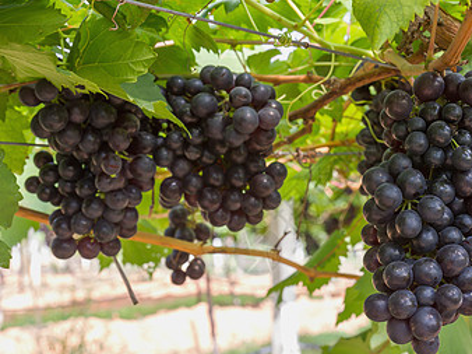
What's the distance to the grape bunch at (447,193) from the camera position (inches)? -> Approx. 17.6 in
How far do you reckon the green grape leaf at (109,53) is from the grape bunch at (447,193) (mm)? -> Approx. 254 mm
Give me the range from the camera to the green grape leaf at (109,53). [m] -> Approx. 0.500 m
